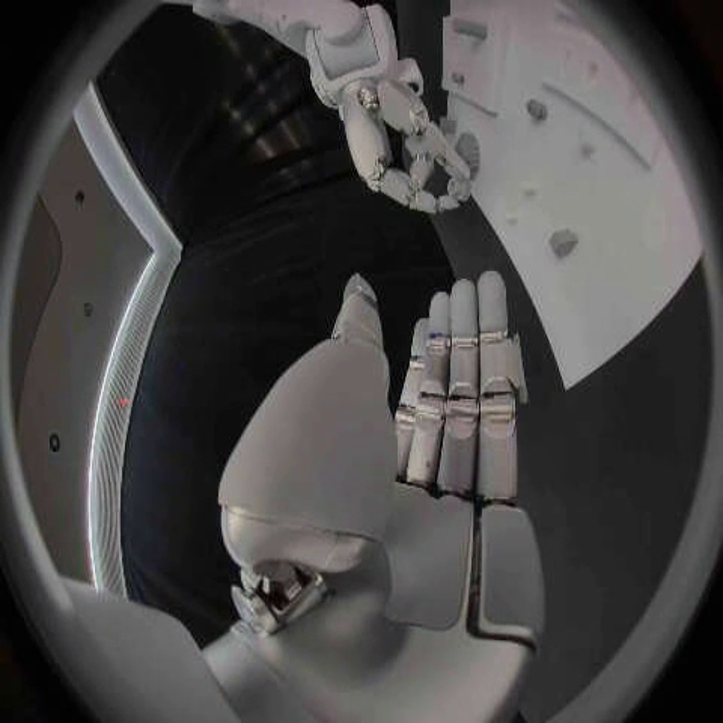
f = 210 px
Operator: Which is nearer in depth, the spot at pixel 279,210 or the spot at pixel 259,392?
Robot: the spot at pixel 259,392
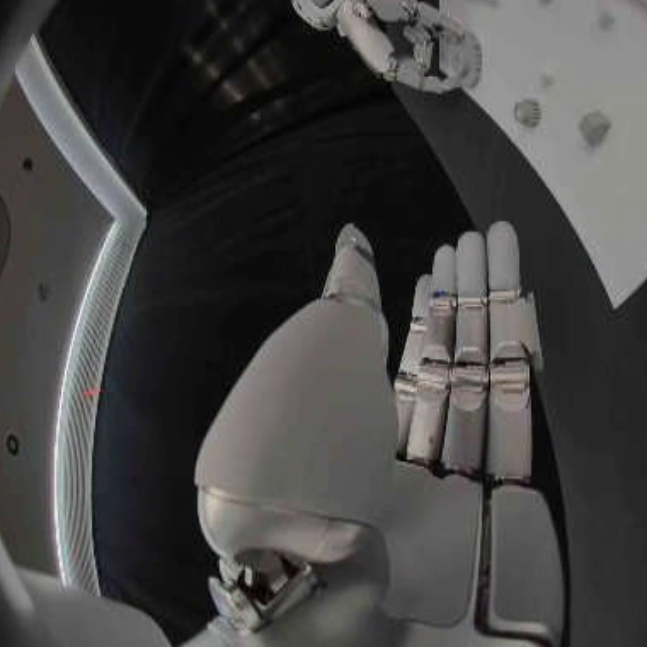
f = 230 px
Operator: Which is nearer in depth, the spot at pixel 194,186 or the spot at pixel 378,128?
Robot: the spot at pixel 378,128
